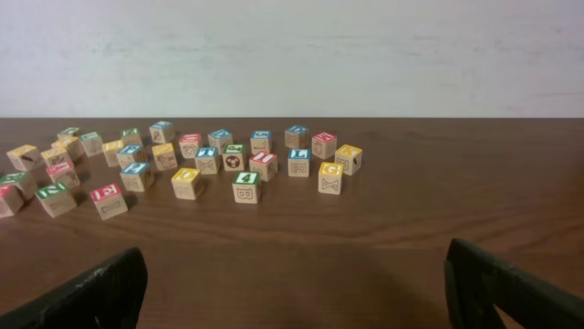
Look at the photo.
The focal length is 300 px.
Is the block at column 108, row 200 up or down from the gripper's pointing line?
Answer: down
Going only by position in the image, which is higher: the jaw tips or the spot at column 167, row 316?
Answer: the jaw tips
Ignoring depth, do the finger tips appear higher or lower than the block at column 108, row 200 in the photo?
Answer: lower
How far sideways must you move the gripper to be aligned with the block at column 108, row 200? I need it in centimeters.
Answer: left by 22.0 cm
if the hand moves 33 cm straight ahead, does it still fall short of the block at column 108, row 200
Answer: nope
